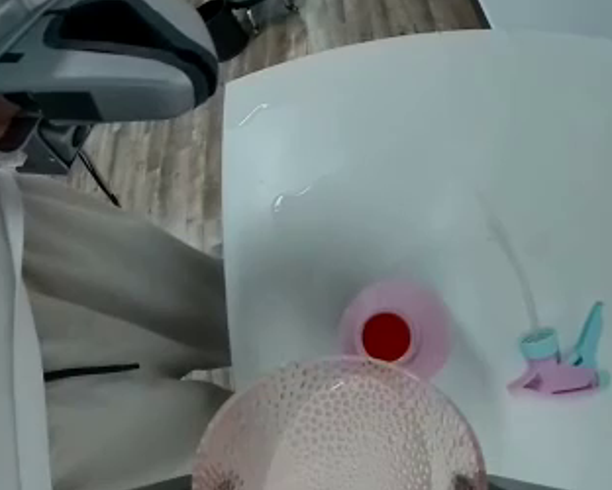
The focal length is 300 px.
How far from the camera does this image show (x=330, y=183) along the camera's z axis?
0.988ft

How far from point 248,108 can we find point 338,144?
127 millimetres

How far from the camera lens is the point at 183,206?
142.1 centimetres

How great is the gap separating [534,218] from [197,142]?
1.545 metres

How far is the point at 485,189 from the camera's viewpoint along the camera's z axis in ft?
0.822

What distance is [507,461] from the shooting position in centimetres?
17.7

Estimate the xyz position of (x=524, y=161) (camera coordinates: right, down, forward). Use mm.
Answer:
(199, -90, 244)

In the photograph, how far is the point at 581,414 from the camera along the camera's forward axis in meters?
0.165

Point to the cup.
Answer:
(336, 481)

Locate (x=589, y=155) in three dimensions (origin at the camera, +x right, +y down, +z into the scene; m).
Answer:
(0.265, -0.107, 0.223)

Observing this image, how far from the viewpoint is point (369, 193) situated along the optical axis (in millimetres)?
286

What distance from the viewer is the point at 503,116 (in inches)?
10.31

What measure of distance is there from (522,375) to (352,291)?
0.564ft

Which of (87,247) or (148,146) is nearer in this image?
(87,247)

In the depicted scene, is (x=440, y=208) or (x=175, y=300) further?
(x=175, y=300)

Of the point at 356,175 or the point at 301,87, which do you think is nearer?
the point at 356,175

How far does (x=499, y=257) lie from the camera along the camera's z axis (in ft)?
0.758

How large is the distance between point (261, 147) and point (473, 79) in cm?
23.4
